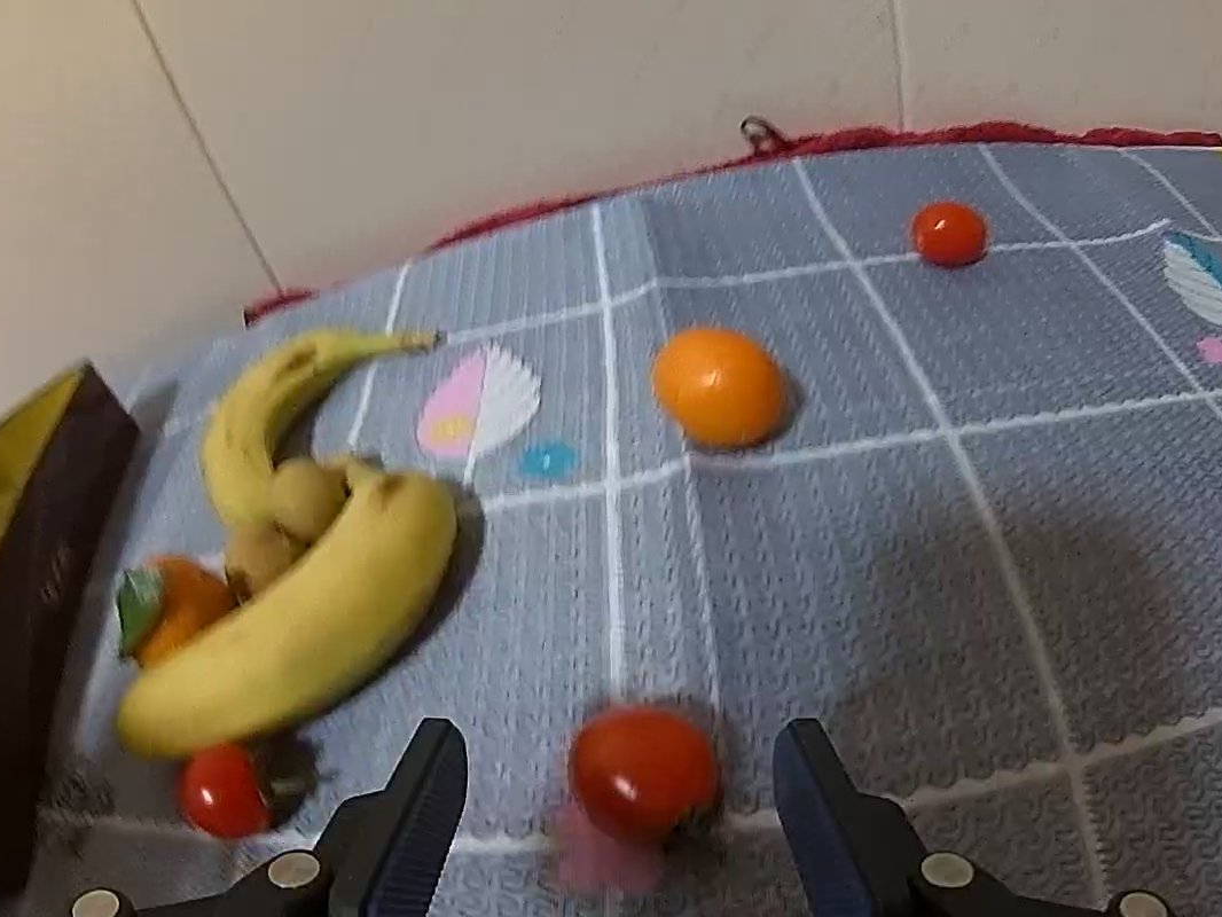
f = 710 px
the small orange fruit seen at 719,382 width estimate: 4 cm.
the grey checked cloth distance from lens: 16 cm.
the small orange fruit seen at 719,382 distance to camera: 19 cm.
